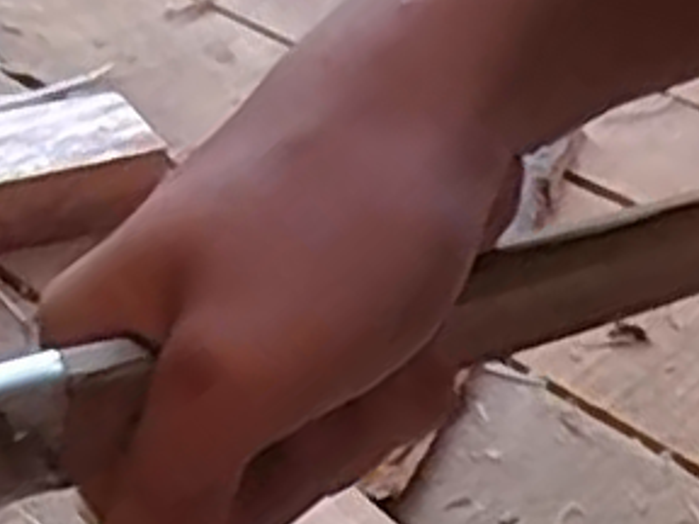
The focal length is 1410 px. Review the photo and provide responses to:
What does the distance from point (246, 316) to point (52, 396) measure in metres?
0.035

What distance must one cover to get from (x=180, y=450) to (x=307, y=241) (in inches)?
1.54

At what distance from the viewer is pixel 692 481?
0.418m

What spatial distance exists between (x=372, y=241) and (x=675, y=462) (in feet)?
0.753

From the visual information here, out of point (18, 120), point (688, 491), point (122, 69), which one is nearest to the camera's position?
point (688, 491)

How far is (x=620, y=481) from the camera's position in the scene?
1.372 feet

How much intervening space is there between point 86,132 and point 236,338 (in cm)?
29.5

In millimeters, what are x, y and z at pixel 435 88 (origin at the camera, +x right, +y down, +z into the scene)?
(14, -29, 232)

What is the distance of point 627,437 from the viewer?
430 millimetres

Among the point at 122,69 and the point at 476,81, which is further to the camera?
the point at 122,69

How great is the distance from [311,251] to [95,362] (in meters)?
0.041

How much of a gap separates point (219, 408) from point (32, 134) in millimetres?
296

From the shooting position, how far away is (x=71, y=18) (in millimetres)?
635

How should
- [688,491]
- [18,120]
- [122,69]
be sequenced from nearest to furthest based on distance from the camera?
[688,491] < [18,120] < [122,69]

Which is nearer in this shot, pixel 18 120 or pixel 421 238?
pixel 421 238

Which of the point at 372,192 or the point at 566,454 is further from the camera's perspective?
the point at 566,454

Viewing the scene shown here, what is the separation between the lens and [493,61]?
0.780 ft

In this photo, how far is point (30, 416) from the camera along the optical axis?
0.224 meters

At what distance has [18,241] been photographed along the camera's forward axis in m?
0.480

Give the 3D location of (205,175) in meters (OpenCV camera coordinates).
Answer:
(-0.024, -0.014, 0.235)

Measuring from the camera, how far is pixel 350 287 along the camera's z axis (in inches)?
8.74

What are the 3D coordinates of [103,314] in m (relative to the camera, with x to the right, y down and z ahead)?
(-0.042, 0.009, 0.240)

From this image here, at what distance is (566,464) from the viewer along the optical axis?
422 mm
